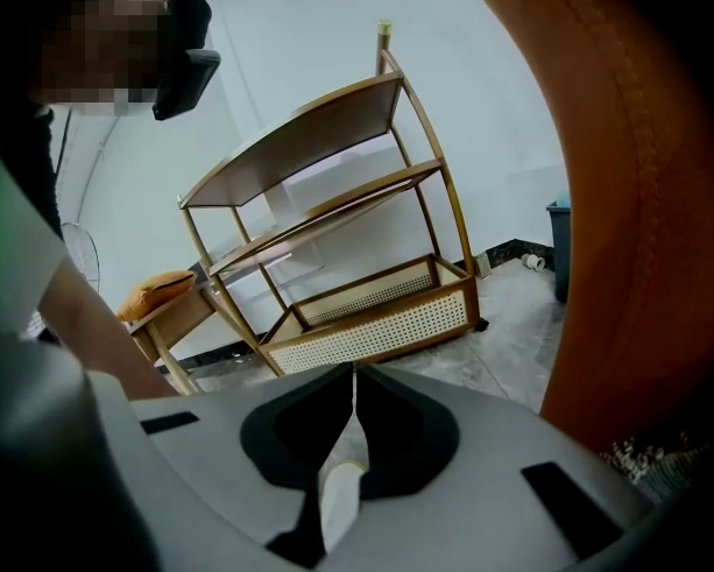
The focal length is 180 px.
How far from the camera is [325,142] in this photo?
16.93 inches

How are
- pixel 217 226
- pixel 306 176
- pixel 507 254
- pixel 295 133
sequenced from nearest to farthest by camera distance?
pixel 295 133
pixel 306 176
pixel 507 254
pixel 217 226

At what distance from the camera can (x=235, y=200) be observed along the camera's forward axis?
20.68 inches

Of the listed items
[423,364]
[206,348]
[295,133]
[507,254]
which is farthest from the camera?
[206,348]

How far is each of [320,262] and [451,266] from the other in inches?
19.19

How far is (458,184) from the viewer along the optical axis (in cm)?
59.8

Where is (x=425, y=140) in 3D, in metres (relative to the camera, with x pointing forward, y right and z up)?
(0.543, 0.272, 0.572)

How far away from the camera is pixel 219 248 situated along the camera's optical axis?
2.720ft

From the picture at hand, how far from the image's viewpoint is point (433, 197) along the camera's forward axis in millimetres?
623

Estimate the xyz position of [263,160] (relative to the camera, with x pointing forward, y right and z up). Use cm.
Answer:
(37.2, -24.8, 33.2)

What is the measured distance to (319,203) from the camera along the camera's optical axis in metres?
0.631

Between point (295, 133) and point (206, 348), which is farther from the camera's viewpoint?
point (206, 348)

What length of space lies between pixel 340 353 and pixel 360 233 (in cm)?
44.7

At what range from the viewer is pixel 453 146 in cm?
53.9

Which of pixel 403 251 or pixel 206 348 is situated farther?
pixel 206 348

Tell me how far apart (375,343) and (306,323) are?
1.440 ft

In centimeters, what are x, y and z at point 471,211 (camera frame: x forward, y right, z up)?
(63.3, 48.4, 31.3)

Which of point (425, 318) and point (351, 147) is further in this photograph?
point (351, 147)

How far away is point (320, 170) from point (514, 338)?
0.844 metres

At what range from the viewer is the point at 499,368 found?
33.6cm

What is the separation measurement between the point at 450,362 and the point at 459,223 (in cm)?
35.7

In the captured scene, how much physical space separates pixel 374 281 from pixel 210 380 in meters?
1.100

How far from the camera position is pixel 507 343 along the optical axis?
38.1cm
